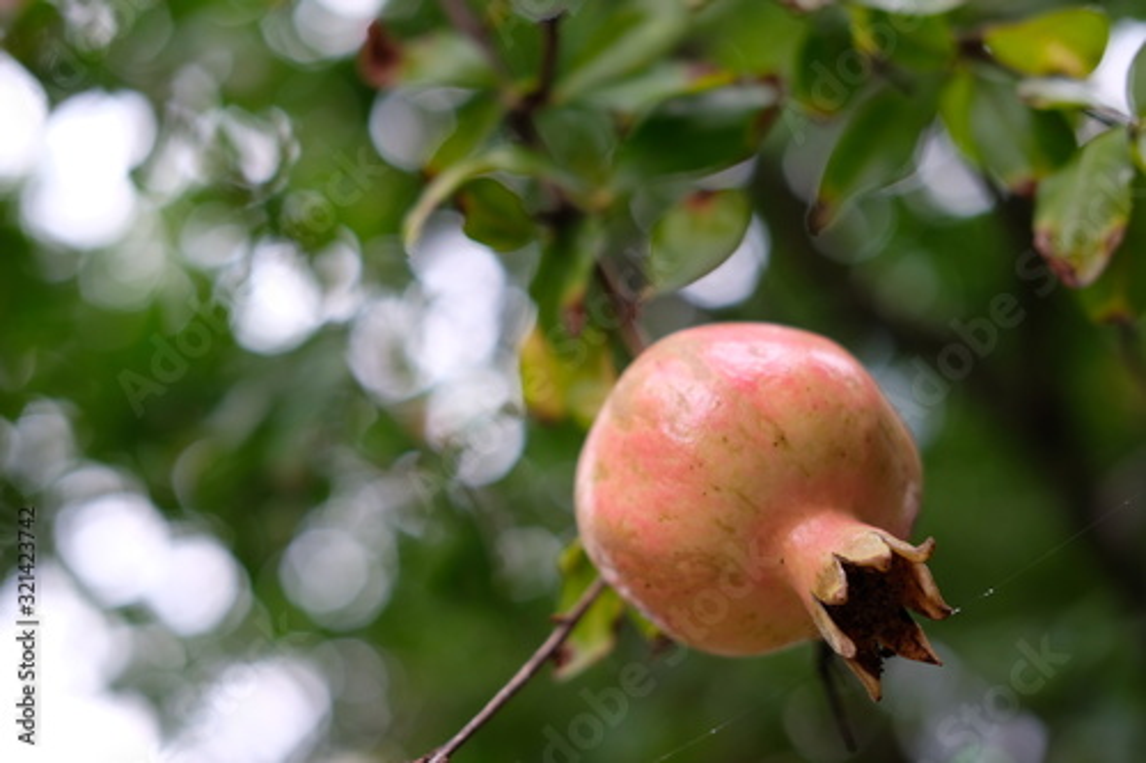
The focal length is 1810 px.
The green leaf at pixel [1085, 209] has a width of 0.9 inches.
Side to side, the width of the thin twig at pixel [833, 695] is about 0.1 inches.
Measured in 3D, the distance from the thin twig at pixel [833, 695] to the ripe pomegranate fruit at pixel [759, 498] is 2.6 inches.
The ripe pomegranate fruit is roughly 2.9 inches across.
